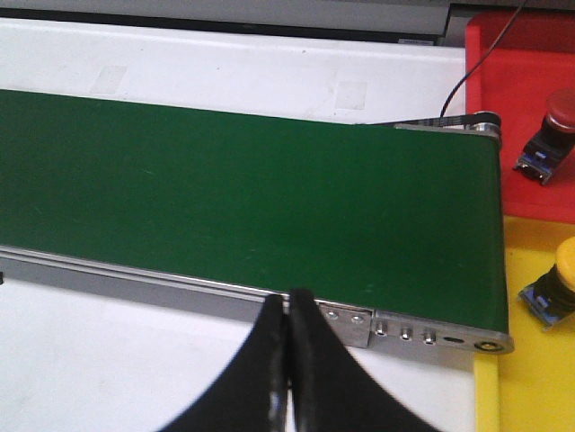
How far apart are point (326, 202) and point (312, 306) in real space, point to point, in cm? 21.0 cm.
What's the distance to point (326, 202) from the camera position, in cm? 30.9 cm.
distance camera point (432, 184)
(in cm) 30.9 cm.
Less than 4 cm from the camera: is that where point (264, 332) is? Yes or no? No.
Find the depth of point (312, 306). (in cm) 10.2 cm.
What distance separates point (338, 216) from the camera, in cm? 30.2 cm.
